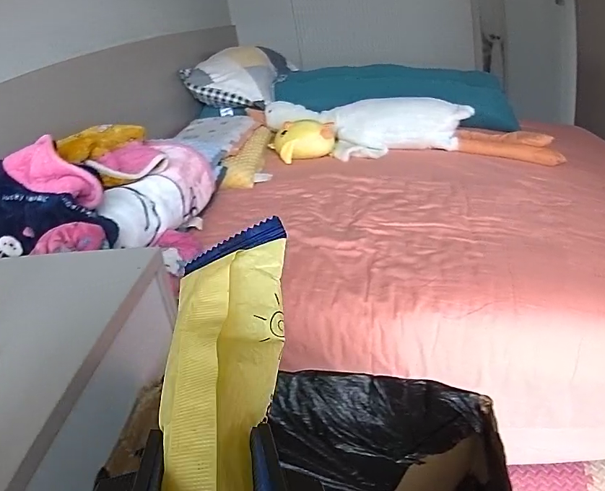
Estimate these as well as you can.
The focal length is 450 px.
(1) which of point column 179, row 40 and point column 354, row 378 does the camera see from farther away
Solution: Point column 179, row 40.
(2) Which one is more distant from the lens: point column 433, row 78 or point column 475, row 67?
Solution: Point column 475, row 67.
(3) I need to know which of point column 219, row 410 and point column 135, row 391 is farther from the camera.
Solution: Point column 135, row 391.
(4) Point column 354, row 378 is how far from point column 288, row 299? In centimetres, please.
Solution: 44.7 centimeters.
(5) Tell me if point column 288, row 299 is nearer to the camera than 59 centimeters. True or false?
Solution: False.
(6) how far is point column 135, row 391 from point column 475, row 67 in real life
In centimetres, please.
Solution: 299.7 centimeters.
